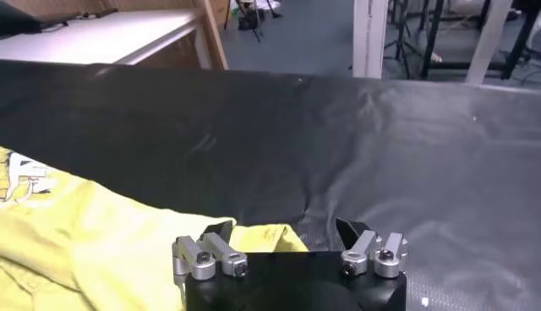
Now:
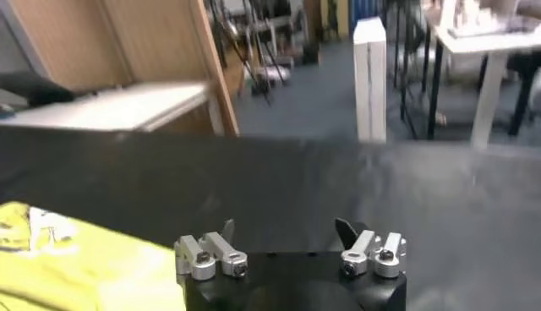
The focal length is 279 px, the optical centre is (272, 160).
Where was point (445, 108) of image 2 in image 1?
[441, 47]
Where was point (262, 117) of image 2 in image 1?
[251, 53]
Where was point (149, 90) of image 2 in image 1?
[126, 19]
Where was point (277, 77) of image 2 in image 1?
[267, 8]
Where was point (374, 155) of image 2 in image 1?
[375, 92]
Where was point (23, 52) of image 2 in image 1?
out of view
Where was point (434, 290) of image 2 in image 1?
[429, 224]
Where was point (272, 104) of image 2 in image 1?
[262, 39]
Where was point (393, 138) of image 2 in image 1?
[388, 77]
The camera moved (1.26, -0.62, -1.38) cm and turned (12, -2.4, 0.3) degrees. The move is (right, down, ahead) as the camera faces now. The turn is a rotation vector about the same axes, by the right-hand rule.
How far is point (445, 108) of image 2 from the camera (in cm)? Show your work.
Match in image 1: (441, 47)
Lens distortion: small
Corrected for the turn = (441, 47) rotated by (-12, 2.4, -0.3) degrees = (446, 108)
Shift in x = 446 - 445 = 1 px, too small to triangulate
Estimated depth ~ 246.0 cm
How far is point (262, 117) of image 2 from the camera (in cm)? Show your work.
Match in image 1: (251, 53)
Lens distortion: small
Corrected for the turn = (251, 53) rotated by (-12, 2.4, -0.3) degrees = (263, 116)
Shift in x = 263 - 262 = 1 px, too small to triangulate
Estimated depth ~ 315.1 cm
